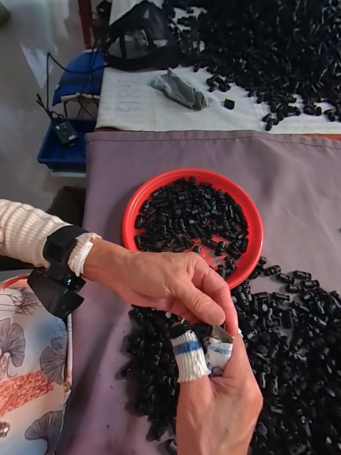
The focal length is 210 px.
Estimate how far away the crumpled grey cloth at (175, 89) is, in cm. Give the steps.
Opposite edges: (158, 75), (204, 108)
Physical span ≈ 15.3 cm
Span in the image = sqrt((204 - 158)^2 + (108 - 75)^2) = 57 px
Distance from the camera = focal length * physical span / span in the image = 210 * 15.3 / 57 = 56.4 cm
